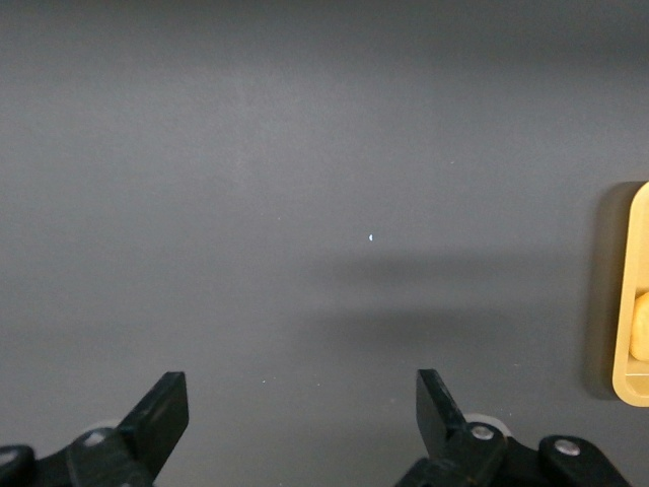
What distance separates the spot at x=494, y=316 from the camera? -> Approximately 46.6 centimetres
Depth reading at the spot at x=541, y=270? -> Approximately 45.6 centimetres
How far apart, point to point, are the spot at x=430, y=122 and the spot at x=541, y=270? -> Approximately 21.5 centimetres
